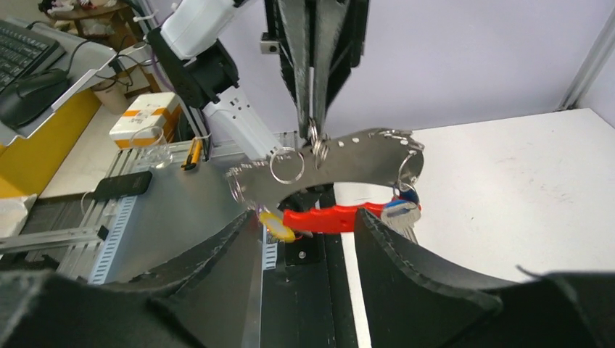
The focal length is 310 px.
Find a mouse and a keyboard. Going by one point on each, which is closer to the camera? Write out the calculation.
Mouse: at (28, 96), depth ≈ 42.3 cm
Keyboard: at (30, 51), depth ≈ 50.2 cm
Depths: 42.3 < 50.2
Closer to the camera: mouse
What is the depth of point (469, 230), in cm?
62.1
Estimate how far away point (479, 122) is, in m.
0.828
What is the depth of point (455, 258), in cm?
58.6
